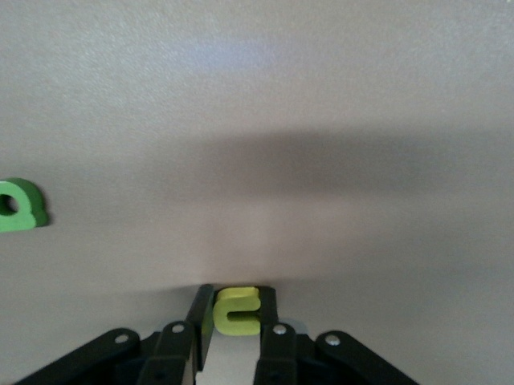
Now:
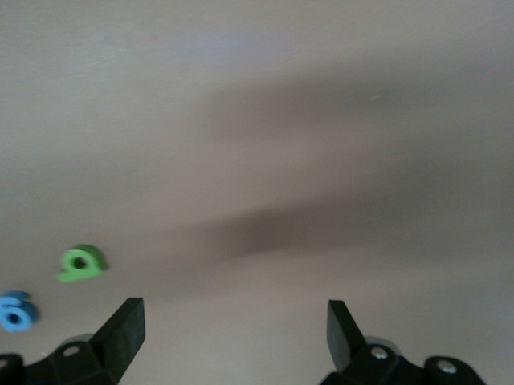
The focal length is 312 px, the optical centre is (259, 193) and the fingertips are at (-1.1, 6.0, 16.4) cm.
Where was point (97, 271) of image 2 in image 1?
[30, 223]
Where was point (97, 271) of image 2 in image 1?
[30, 223]
